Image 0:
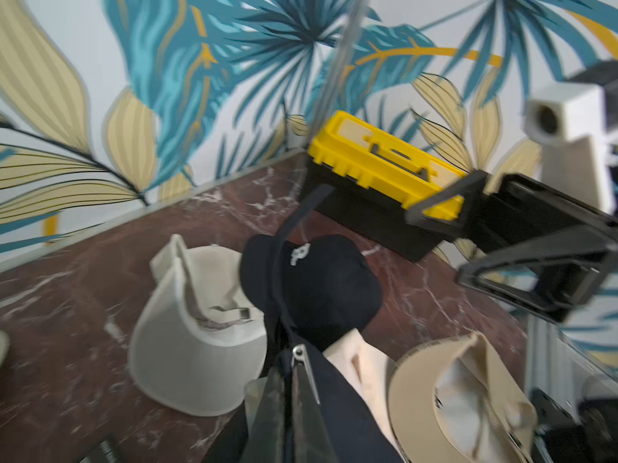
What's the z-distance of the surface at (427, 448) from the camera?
Depth: 14.7 inches.

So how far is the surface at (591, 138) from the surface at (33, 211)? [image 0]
My estimate is 23.7 inches.

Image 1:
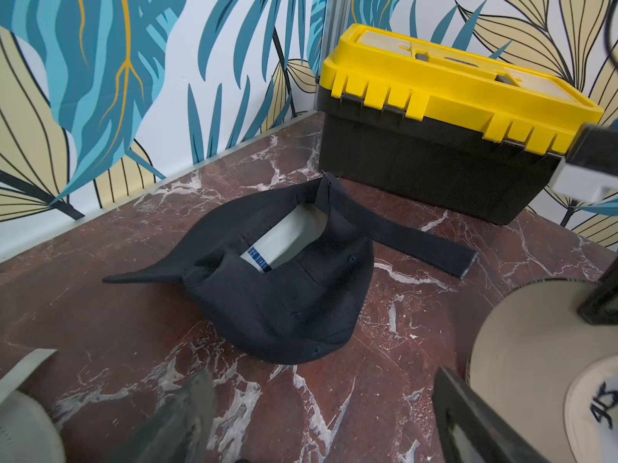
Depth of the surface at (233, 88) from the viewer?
The surface at (233, 88) sits about 17.4 inches away.

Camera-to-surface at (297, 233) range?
Close to 11.5 inches.

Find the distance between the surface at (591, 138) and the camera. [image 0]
It's roughly 7.1 inches from the lens.

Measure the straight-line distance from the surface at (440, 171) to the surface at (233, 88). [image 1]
Estimated: 14.0 inches.

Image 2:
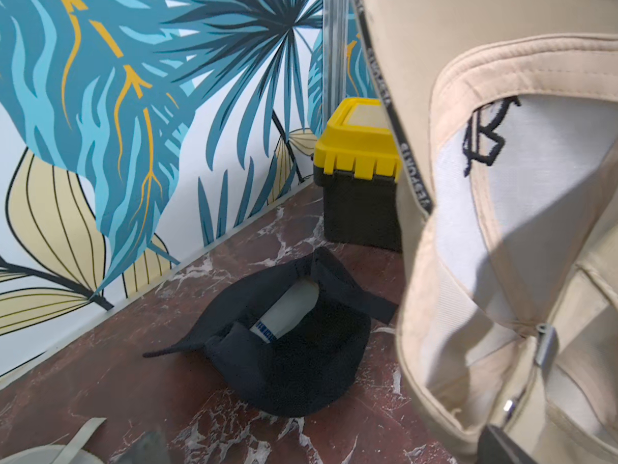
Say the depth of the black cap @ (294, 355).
Roughly 14.4 inches from the viewpoint.

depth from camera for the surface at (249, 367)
It's roughly 10.5 inches from the lens.

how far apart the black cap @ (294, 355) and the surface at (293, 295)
Around 2.8 inches, point to point.

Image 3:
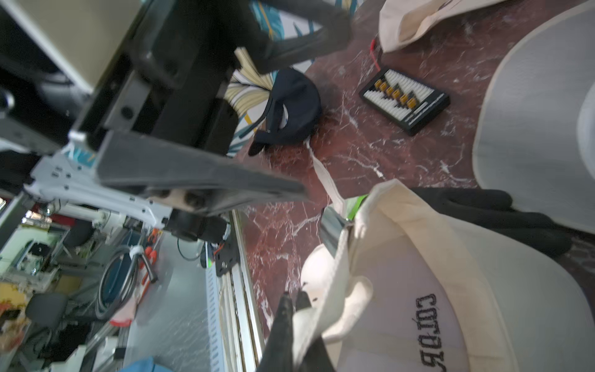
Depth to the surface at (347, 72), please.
19.0 inches, roughly.

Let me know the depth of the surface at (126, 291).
Looks like 26.9 inches.

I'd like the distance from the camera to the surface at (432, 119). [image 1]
The depth is 12.7 inches.

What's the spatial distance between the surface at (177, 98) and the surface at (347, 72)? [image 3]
roughly 18.0 inches

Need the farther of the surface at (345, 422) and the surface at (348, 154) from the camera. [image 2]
I think the surface at (348, 154).

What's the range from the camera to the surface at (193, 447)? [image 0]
Roughly 11.6 inches.

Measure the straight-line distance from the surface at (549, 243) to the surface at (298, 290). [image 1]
It comes to 16.8 inches.

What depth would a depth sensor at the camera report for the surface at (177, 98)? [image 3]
Roughly 4.6 inches from the viewpoint.

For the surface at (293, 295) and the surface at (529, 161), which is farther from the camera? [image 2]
The surface at (293, 295) is further away.

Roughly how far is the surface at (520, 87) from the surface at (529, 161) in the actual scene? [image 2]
Estimated: 1.6 inches.

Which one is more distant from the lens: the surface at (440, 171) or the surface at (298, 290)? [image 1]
It's the surface at (440, 171).

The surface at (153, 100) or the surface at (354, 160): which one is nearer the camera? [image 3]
That would be the surface at (153, 100).

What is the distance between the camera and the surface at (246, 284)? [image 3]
Approximately 16.5 inches.

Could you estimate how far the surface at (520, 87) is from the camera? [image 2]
Estimated at 7.0 inches.

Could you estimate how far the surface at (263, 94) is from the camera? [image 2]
23.9 inches.

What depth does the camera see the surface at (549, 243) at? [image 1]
15.9 inches from the camera.

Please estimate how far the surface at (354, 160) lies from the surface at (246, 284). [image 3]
Straight line: 12.1 inches.

